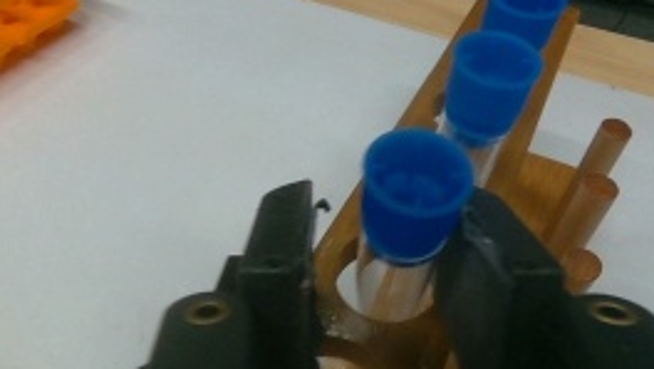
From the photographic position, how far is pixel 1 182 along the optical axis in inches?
9.83

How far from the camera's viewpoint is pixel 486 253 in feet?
0.256

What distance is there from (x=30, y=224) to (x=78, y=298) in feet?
0.162

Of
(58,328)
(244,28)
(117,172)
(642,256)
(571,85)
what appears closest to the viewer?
(58,328)

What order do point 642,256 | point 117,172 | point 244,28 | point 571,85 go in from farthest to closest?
point 244,28, point 571,85, point 117,172, point 642,256

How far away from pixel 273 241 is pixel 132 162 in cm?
19.8

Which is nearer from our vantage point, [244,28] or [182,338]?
[182,338]

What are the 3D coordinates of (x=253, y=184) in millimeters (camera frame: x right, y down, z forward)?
(-34, 0, 249)

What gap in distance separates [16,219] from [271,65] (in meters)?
0.156

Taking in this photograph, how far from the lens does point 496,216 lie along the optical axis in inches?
3.49

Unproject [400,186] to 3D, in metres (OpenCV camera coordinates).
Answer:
(0.011, 0.000, 0.080)

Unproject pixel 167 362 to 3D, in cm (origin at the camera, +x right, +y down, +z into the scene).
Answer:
(-1.8, 2.0, 6.1)

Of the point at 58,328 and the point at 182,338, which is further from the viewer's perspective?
the point at 58,328

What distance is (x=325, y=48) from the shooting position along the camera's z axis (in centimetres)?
32.6

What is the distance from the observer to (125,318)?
0.201m

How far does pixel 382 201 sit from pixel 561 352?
0.031 metres

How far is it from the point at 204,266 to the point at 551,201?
0.471 feet

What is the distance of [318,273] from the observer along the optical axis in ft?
0.306

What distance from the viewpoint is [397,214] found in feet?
0.246

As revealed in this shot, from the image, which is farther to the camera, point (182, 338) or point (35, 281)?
point (35, 281)

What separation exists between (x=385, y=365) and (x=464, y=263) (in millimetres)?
20

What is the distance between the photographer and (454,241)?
87mm

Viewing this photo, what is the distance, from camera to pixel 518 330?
0.074 m
